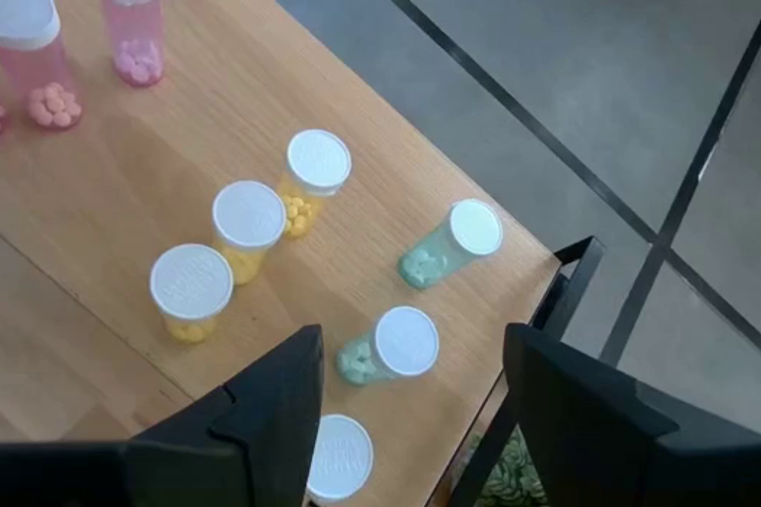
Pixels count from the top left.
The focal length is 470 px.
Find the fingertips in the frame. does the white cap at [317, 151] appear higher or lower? The white cap at [317, 151] is higher in the frame.
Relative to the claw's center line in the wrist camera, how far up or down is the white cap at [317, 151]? The up/down offset of the white cap at [317, 151] from the tool axis, in the gripper frame, is 1.2 inches up.
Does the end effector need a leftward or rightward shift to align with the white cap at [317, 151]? For alignment with the white cap at [317, 151], the direction of travel is left.
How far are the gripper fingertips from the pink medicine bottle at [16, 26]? The pink medicine bottle at [16, 26] lies roughly 7.1 inches from the fingertips.
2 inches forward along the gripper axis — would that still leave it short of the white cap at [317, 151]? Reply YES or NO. YES.
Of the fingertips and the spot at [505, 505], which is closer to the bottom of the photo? The spot at [505, 505] is closer to the bottom edge than the fingertips.
